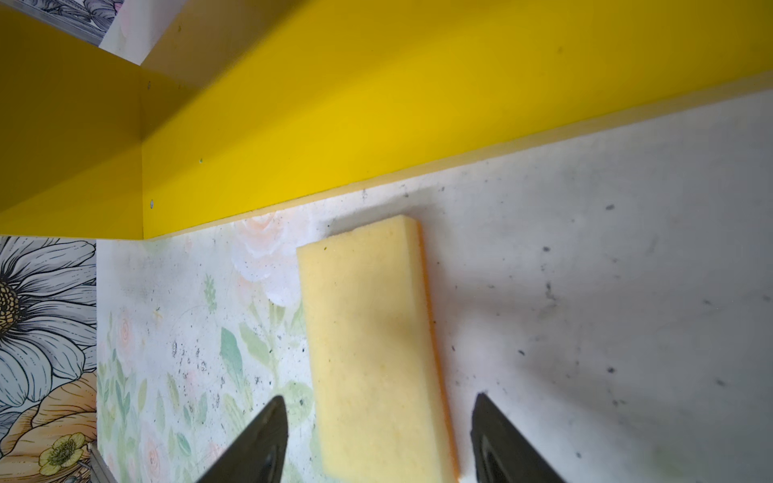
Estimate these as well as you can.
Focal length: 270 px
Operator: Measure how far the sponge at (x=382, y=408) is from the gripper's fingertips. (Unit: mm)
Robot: 29 mm
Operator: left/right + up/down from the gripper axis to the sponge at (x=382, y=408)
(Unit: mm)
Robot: 3 mm right / 23 mm down
